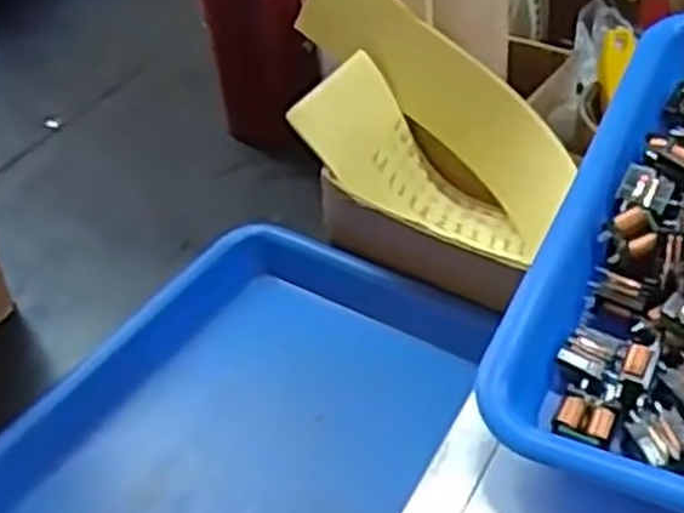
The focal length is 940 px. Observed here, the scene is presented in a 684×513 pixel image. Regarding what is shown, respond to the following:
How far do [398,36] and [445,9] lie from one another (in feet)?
0.122

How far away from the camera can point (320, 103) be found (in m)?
0.567

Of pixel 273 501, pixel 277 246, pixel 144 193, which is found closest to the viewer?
pixel 273 501

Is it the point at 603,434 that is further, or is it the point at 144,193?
the point at 144,193

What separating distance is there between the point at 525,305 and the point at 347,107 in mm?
262

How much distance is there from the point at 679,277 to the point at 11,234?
507mm

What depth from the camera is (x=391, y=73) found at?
605 mm

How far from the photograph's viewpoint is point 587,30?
638 millimetres

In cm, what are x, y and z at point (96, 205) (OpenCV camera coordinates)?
(-18.5, -3.9, 71.3)

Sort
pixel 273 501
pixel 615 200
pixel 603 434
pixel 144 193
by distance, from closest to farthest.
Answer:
pixel 603 434, pixel 615 200, pixel 273 501, pixel 144 193

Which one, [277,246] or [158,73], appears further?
[158,73]

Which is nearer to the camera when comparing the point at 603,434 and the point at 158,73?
the point at 603,434

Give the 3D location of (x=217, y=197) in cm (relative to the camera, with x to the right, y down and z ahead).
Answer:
(-9.3, -4.5, 70.7)

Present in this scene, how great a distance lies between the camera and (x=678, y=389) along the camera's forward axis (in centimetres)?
32.7

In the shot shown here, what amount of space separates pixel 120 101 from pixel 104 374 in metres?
0.323

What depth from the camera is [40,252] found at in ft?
2.208

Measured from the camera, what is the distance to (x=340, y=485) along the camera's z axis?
0.513 meters

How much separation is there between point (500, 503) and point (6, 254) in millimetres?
459

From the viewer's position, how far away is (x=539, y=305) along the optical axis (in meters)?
0.346

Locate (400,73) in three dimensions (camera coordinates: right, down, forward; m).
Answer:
(0.039, -0.119, 0.602)

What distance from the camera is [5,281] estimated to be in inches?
24.11

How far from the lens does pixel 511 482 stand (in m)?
0.326

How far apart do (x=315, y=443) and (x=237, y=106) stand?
0.295 metres
